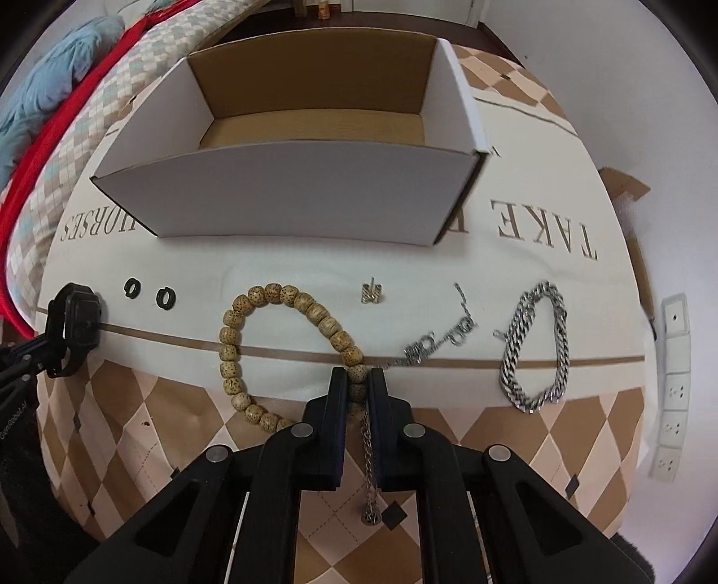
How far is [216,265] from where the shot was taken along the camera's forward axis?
13.5 cm

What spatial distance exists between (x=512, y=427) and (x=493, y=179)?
0.487 feet

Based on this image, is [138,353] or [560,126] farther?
[560,126]

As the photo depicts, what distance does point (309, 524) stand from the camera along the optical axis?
0.105 m

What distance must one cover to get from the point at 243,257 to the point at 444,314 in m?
0.107

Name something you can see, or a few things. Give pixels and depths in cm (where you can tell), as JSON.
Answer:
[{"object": "wooden bead bracelet", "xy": [287, 351]}, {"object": "empty box", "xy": [314, 198], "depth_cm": 10.6}]

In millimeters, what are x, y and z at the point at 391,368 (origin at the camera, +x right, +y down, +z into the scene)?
(16, 29, 124)

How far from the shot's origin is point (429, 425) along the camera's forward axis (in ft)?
0.387

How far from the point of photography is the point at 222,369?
0.395 feet

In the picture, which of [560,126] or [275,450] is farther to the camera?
[560,126]

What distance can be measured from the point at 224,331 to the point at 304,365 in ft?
0.141

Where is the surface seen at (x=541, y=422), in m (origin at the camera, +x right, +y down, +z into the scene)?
(0.101, 0.064, 0.117)

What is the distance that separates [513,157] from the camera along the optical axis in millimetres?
157

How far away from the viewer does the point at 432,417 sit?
0.389ft

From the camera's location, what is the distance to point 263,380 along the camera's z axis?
12.2 centimetres

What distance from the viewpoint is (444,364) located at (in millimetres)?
124

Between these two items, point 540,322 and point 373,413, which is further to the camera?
point 540,322

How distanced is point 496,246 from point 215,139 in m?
0.205
